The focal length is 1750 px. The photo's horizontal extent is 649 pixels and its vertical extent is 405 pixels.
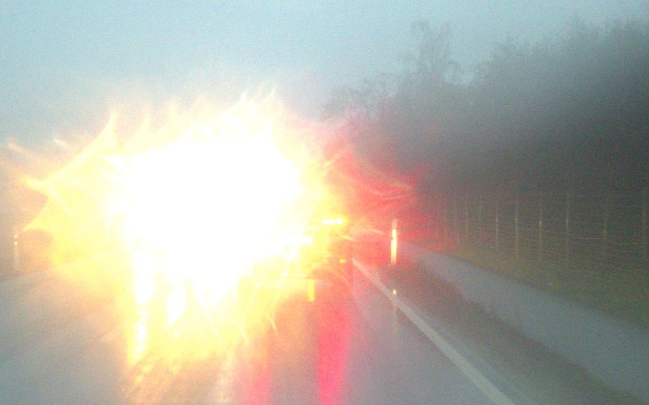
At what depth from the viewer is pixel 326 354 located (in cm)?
2543

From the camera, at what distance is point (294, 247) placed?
25387 mm

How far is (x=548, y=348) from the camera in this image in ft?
56.5

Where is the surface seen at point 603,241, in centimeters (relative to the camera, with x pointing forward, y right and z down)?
(4085, 653, 91)

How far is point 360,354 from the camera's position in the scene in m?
25.4

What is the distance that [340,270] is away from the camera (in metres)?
25.4

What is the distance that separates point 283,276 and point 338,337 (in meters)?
1.19

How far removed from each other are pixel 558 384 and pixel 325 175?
37.1 ft

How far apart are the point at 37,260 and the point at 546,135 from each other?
1520 cm

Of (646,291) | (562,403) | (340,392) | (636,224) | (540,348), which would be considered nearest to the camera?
(562,403)

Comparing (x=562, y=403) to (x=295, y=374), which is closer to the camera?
(x=562, y=403)

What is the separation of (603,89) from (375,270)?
877 inches

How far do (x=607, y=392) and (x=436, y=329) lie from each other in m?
6.14

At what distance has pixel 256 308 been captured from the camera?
25350 millimetres

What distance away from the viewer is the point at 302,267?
83.4 feet

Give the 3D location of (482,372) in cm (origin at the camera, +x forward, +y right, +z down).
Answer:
(1493, 136, 144)

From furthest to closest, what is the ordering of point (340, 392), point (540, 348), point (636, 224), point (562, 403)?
point (636, 224) → point (340, 392) → point (540, 348) → point (562, 403)

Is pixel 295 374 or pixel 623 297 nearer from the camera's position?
pixel 295 374

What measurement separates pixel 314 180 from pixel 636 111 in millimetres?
16905

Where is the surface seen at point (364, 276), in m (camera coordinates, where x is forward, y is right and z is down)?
(25.43, 0.58, 1.07)

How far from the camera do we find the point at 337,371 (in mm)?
25471

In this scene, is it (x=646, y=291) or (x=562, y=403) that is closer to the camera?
(x=562, y=403)

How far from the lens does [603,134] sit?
44957 mm
